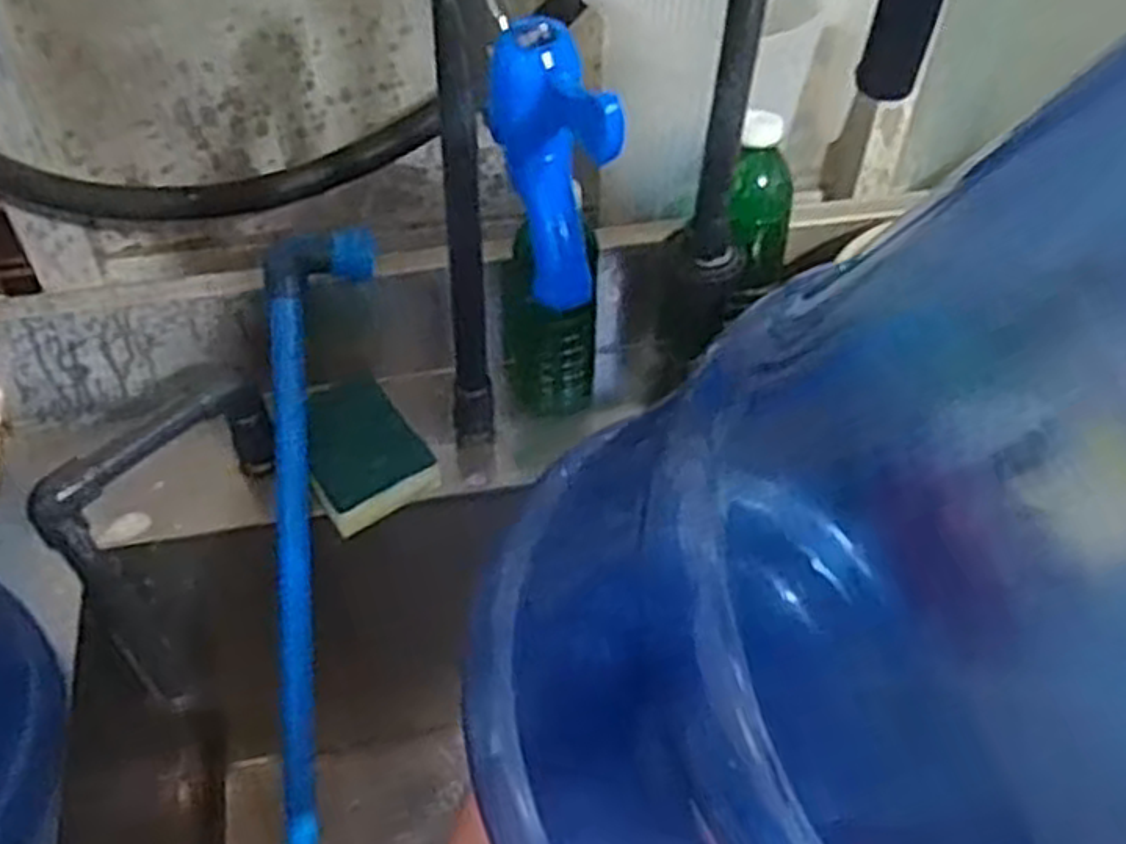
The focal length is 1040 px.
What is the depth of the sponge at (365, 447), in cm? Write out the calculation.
Edges: (313, 390), (385, 517)
Actual size ≈ 10.0 cm
Size in pixels = √((385 - 313)² + (517 - 390)²) = 146 px
Depth = focal length · actual size / size in pixels = 1040 · 10.0 / 146 = 71.2 cm
